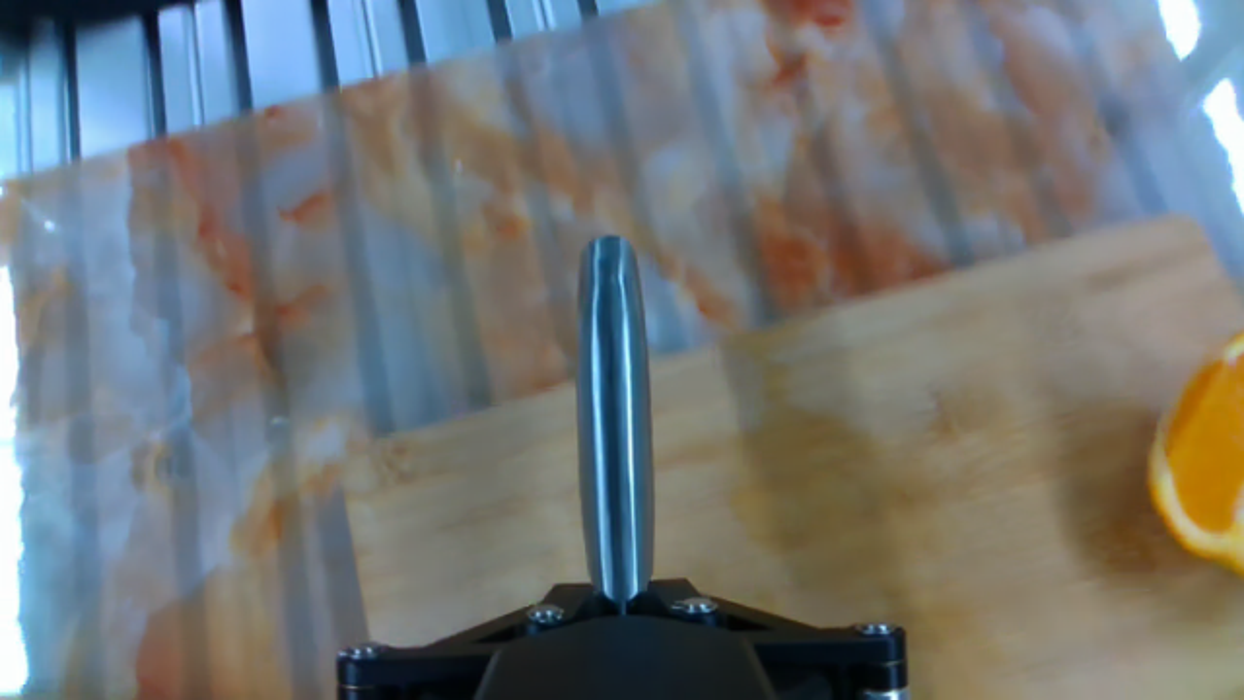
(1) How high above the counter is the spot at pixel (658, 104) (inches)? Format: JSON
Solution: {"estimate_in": 0.0}
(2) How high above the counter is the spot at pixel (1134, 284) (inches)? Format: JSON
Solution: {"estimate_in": 0.6}
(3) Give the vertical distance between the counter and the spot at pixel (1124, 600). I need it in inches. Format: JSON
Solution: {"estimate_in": 0.7}
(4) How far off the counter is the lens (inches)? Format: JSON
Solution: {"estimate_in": 13.1}
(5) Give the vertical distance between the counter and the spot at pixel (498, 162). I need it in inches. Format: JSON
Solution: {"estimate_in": 0.0}
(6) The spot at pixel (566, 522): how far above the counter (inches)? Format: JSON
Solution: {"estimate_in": 0.7}
